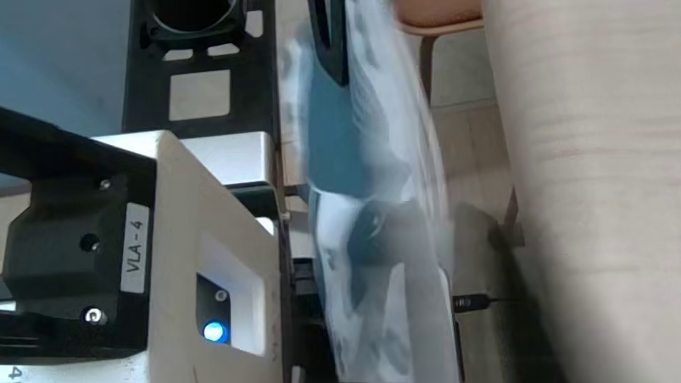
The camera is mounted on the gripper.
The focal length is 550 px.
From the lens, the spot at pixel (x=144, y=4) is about 59.4 centimeters away.
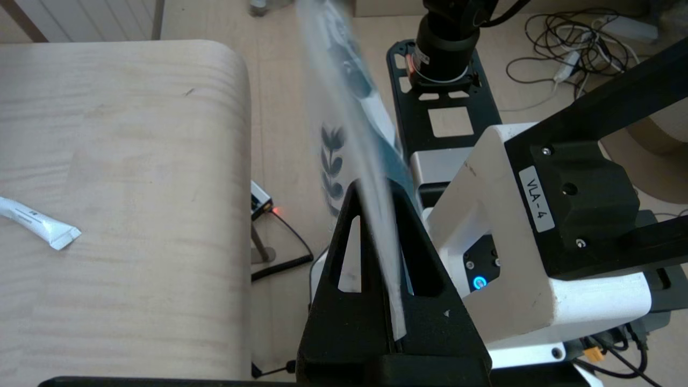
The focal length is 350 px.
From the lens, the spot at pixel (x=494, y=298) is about 26.4 centimeters away.
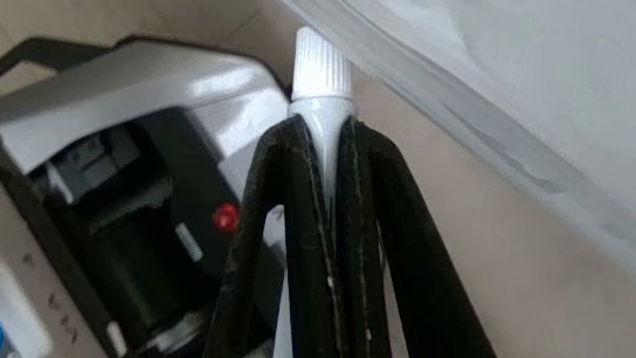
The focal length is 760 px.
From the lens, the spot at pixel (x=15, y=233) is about 46.0 centimeters away.
